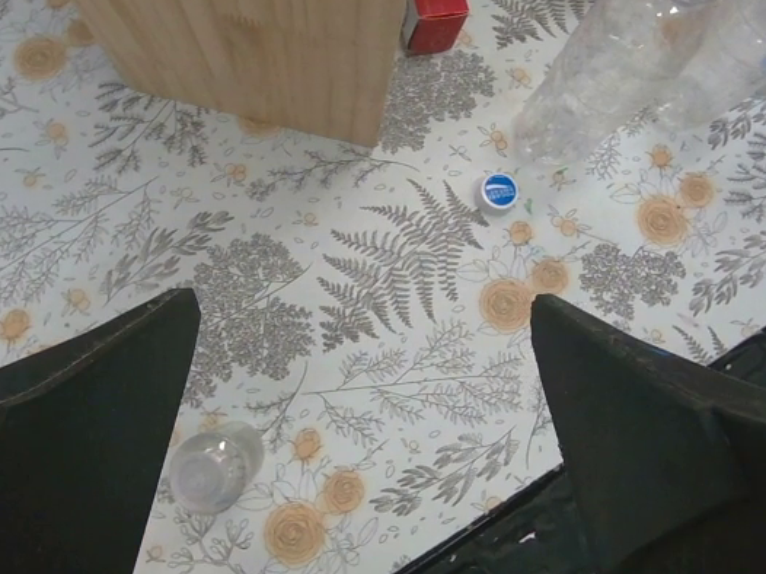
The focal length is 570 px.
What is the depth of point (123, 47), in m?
0.38
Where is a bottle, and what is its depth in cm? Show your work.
Pixel: (635, 40)
Edges: (590, 10), (672, 77)
Size in pixels = √((672 − 590)² + (77 − 10)²) = 106 px
Physical size ≈ 5.9 cm
Distance = focal length × physical size / size in pixels = 570 × 5.9 / 106 = 31.7 cm
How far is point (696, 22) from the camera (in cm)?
29.0
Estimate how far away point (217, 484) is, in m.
0.28
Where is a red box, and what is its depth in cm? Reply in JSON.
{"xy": [439, 10], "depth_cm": 42.8}
